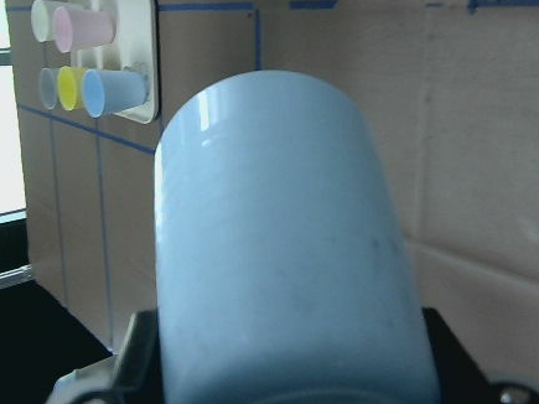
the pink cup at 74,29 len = 10.1 cm
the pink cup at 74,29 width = 6.2 cm
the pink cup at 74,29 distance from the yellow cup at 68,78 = 8.7 cm
